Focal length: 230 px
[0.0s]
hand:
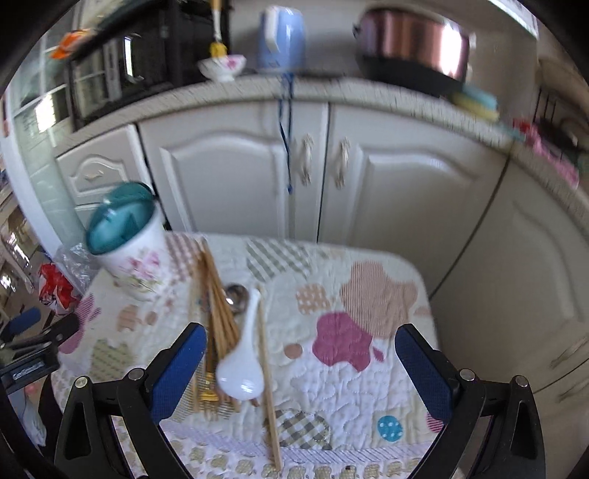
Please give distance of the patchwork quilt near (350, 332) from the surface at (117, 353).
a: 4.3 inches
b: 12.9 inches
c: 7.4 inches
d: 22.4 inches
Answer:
b: 12.9 inches
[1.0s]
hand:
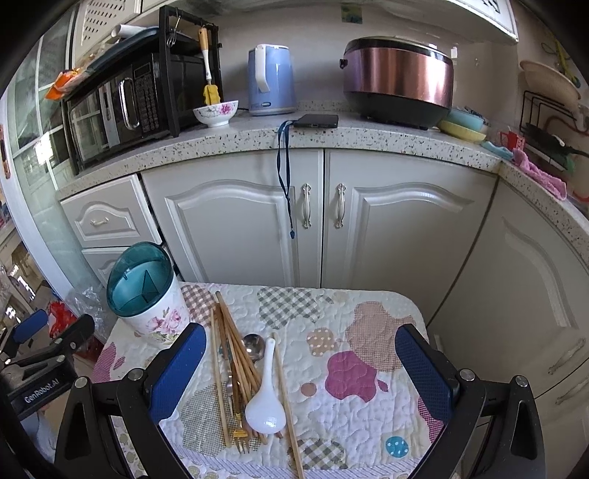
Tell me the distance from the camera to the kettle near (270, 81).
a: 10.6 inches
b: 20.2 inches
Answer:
b: 20.2 inches
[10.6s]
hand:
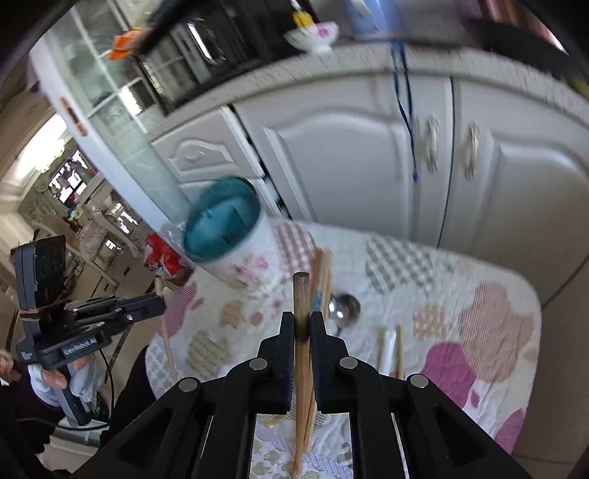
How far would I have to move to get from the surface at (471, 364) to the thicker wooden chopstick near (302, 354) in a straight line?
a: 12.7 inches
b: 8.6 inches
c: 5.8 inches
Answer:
b: 8.6 inches
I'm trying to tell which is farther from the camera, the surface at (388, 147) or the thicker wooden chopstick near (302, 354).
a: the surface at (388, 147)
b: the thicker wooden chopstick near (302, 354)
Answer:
a: the surface at (388, 147)
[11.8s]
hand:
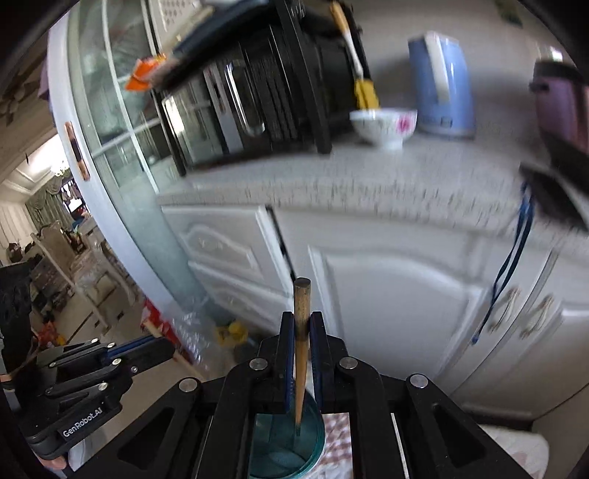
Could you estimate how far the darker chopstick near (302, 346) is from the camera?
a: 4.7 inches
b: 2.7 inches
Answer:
a: 4.7 inches
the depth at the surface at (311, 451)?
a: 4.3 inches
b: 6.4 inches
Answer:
b: 6.4 inches
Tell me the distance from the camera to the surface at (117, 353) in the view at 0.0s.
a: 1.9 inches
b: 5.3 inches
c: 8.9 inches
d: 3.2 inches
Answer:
c: 8.9 inches
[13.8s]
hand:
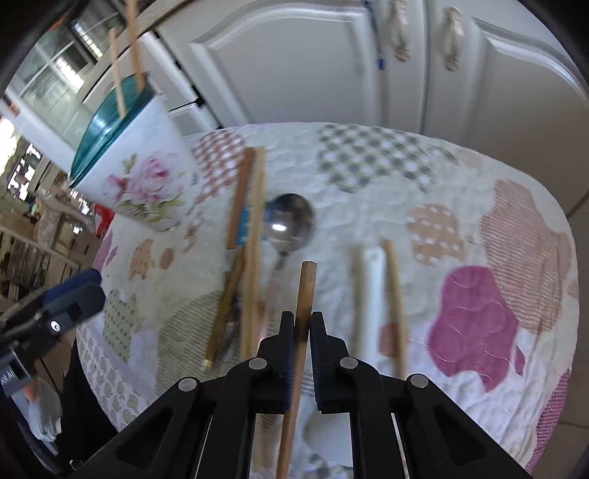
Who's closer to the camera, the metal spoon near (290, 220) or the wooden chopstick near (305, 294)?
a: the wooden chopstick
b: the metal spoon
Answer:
a: the wooden chopstick
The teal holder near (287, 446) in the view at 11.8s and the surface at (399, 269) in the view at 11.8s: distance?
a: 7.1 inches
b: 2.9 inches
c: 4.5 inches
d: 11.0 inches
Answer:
d: 11.0 inches
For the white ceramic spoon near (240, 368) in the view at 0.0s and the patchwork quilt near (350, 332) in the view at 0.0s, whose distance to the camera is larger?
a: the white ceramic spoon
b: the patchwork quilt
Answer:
b: the patchwork quilt
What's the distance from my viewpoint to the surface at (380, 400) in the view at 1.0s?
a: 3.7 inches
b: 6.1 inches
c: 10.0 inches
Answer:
c: 10.0 inches
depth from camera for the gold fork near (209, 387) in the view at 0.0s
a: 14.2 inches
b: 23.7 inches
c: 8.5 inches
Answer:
c: 8.5 inches
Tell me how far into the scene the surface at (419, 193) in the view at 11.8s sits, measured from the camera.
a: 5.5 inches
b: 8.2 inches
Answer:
b: 8.2 inches
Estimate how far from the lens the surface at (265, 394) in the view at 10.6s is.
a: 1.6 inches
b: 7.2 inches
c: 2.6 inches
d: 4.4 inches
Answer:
c: 2.6 inches
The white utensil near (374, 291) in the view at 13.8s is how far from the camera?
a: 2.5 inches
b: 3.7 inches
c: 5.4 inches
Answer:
c: 5.4 inches
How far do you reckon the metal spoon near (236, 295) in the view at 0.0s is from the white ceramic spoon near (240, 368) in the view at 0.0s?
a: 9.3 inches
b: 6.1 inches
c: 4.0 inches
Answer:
c: 4.0 inches
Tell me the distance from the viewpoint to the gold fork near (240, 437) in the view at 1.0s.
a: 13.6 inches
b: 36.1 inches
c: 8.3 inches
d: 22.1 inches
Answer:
c: 8.3 inches
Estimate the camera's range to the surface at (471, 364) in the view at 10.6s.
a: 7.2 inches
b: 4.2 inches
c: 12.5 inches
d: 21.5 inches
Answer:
a: 7.2 inches
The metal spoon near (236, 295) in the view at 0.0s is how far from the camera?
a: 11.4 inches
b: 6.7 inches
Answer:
a: 11.4 inches
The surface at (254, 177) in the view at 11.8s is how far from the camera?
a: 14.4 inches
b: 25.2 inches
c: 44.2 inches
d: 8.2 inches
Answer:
a: 14.4 inches
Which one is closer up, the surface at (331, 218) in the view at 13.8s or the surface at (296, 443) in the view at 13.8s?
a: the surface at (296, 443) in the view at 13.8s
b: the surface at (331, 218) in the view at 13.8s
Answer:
a: the surface at (296, 443) in the view at 13.8s
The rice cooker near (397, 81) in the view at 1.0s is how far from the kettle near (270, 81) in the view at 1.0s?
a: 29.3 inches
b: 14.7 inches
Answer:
b: 14.7 inches
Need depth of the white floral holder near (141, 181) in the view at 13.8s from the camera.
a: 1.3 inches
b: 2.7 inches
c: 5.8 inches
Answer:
c: 5.8 inches
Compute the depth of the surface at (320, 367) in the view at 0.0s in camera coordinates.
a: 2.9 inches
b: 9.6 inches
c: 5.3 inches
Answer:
b: 9.6 inches
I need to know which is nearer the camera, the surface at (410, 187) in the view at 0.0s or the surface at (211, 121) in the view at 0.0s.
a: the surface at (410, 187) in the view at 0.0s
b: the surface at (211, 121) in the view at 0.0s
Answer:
b: the surface at (211, 121) in the view at 0.0s
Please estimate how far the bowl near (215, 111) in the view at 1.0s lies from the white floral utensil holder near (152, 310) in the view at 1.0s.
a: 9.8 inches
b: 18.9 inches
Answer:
b: 18.9 inches
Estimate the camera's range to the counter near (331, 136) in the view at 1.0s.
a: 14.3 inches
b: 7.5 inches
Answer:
a: 14.3 inches
